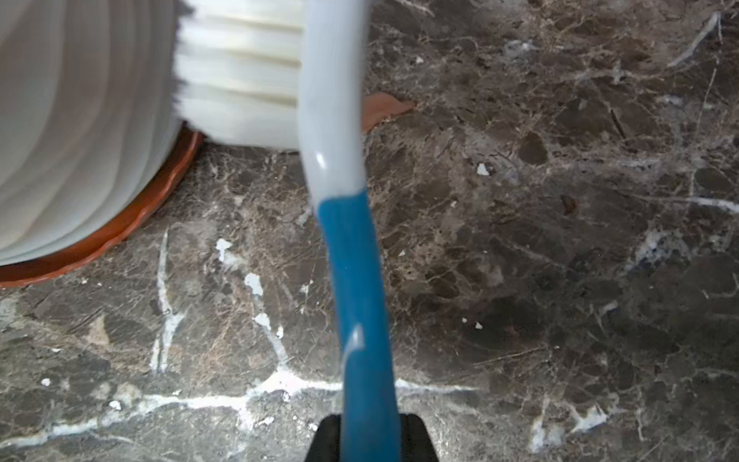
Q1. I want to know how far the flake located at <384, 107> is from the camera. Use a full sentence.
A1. Looking through the camera, the flake located at <384, 107> is about 214 mm away.

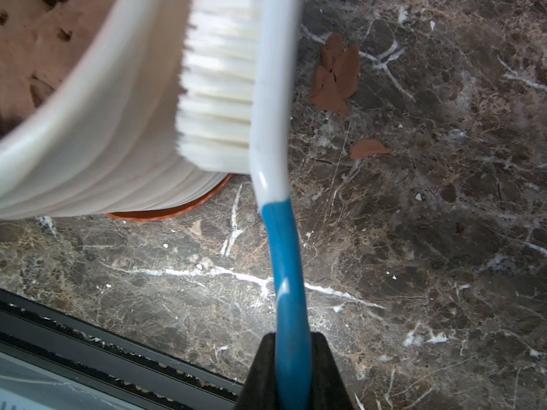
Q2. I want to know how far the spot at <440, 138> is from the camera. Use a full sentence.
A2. Looking through the camera, the spot at <440, 138> is about 218 mm away.

